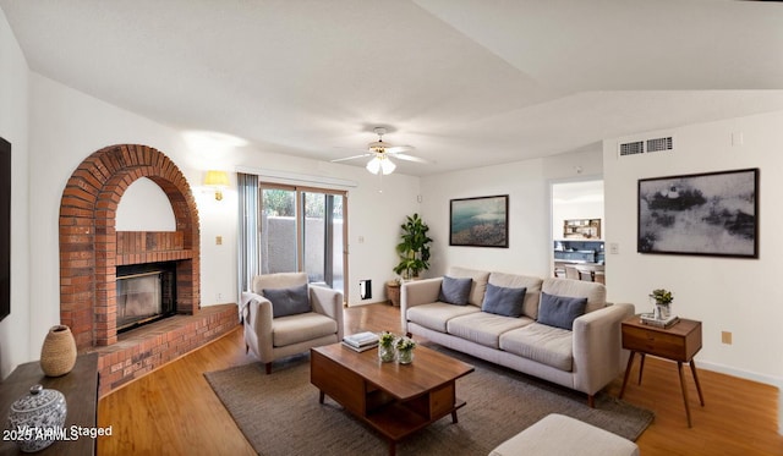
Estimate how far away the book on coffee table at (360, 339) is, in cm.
296.1
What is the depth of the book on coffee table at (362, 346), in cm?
290.8
